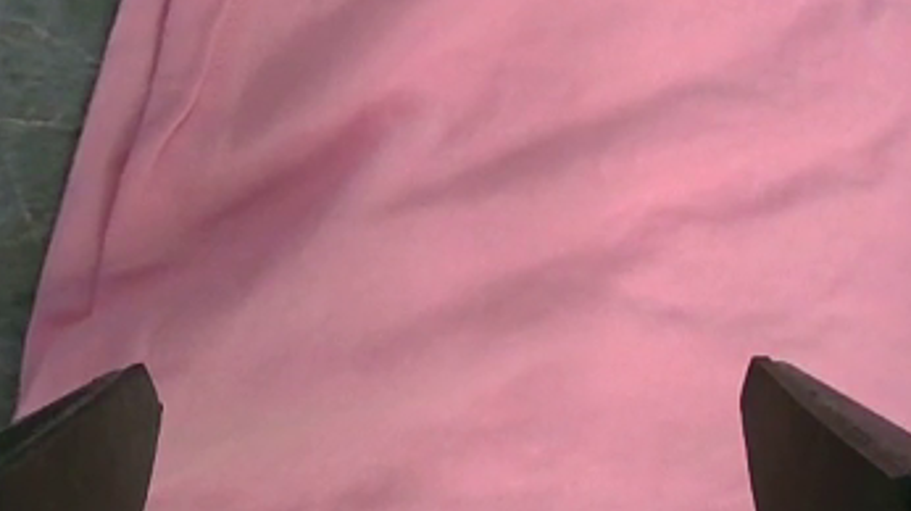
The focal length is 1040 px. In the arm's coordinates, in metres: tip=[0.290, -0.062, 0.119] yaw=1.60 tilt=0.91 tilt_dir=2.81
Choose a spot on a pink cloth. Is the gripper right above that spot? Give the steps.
Pink cloth: at (633, 9)
Where the gripper would land: (270, 321)
Offset right in the image ≈ 0.101 m
Offset up in the image ≈ 0.080 m
Image right, in the arm's axes = (cos(yaw), sin(yaw)) = (cos(1.60), sin(1.60)) = (-0.029, 1.000)
Image up, in the arm's axes = (-sin(yaw), cos(yaw)) = (-1.000, -0.029)
Move = offset right * image right + offset up * image up = 0.101 * (-0.029, 1.000) + 0.080 * (-1.000, -0.029) = (-0.083, 0.099) m
Goal = tip + move = (0.290, -0.062) + (-0.083, 0.099) = (0.207, 0.037) m
Distance to move = sqrt((-0.083)^2 + 0.099^2) = 0.129 m
Lined up (within 0.02 m)? 0.129 >= 0.02, so no
